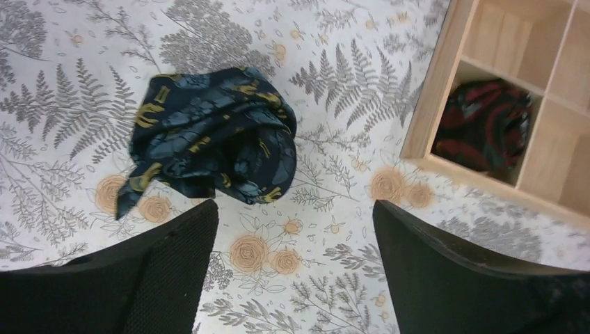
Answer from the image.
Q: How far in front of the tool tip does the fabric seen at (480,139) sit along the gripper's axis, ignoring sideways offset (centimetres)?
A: 12.9
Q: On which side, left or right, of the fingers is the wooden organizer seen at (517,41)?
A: right
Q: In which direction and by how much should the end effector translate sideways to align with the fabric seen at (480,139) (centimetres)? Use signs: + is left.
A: -17.9
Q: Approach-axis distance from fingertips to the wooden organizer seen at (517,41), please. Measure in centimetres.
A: 27.6
